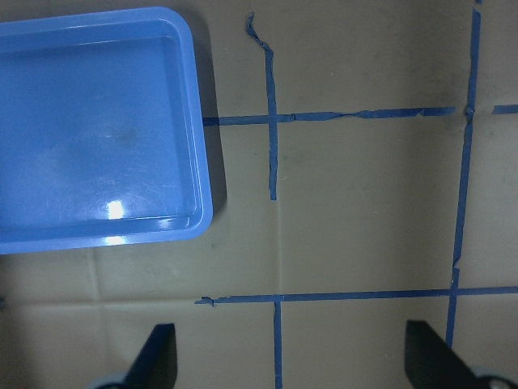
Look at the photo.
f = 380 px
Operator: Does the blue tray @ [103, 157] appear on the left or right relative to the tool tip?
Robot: From what I can see, left.
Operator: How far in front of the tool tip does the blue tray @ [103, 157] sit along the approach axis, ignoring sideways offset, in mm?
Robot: Approximately 321 mm.
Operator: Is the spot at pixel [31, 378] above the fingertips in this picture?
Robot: No.
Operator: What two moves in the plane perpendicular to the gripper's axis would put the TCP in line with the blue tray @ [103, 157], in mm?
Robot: It's 210 mm left and 69 mm up.
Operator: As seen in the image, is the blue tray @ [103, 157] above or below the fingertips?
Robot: The blue tray @ [103, 157] appears above the fingertips in the image.
